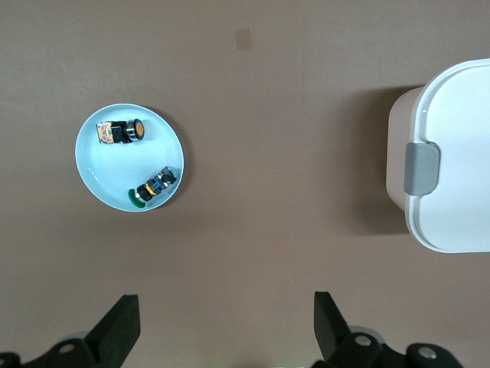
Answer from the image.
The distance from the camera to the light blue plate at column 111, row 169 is 518mm.
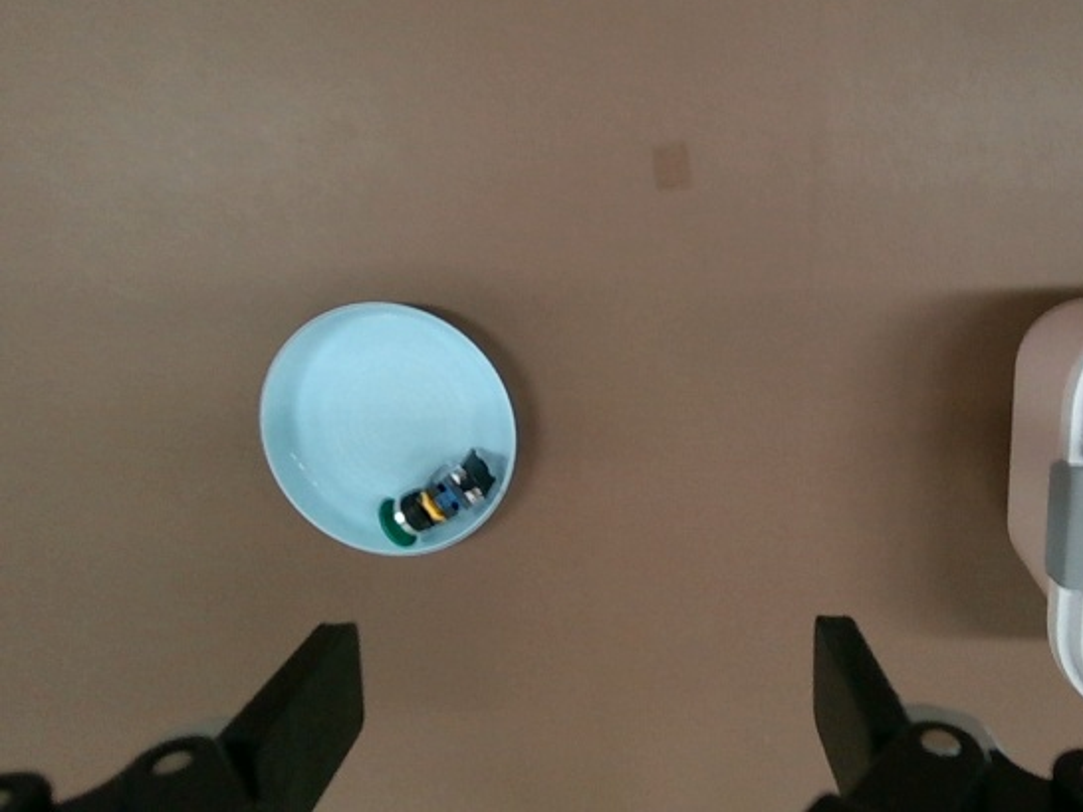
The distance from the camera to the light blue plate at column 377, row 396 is 552mm.
